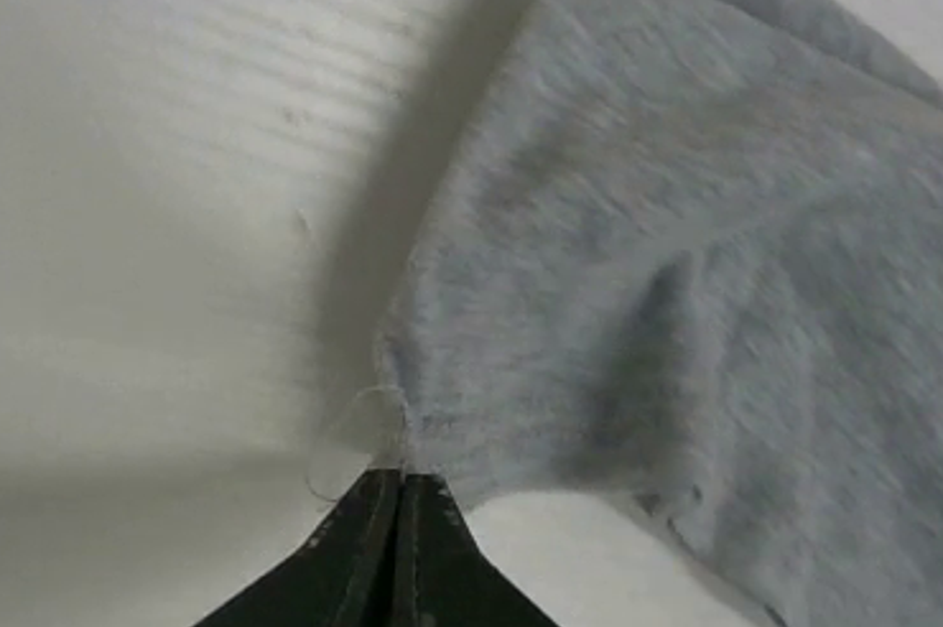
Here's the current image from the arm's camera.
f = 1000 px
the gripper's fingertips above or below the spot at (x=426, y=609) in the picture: Above
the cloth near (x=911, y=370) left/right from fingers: Right 10.0 centimeters
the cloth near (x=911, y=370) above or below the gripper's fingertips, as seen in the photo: Above
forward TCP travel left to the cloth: 4.4 centimeters
